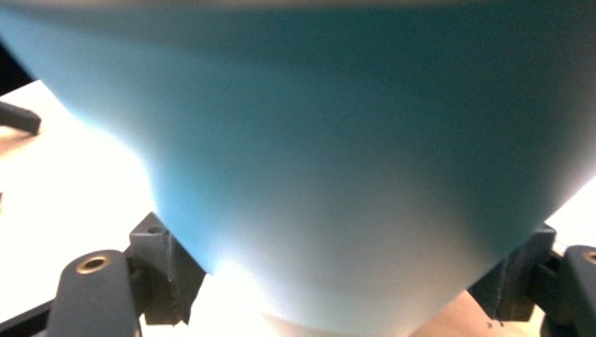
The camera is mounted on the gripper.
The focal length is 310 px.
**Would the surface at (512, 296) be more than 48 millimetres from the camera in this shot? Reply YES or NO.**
YES.

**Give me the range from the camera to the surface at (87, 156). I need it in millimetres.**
262 millimetres, roughly.

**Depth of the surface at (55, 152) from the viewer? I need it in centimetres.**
The depth is 27.0 centimetres.

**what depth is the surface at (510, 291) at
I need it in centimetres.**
It's 7.4 centimetres away.

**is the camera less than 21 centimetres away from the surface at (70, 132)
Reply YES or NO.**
NO.

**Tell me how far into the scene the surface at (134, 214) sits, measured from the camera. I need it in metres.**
0.214 metres or so.

